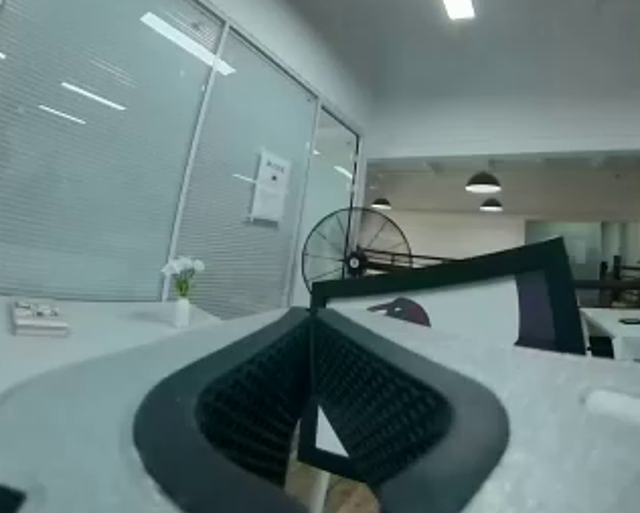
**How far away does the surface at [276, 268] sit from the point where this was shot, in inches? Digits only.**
88.2

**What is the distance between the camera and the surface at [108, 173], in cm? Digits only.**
112.6

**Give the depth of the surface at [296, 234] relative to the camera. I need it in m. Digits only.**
2.370

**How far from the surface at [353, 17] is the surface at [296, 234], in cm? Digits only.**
236.1

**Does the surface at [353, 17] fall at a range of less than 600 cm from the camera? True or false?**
true

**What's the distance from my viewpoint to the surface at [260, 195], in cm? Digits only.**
195.5

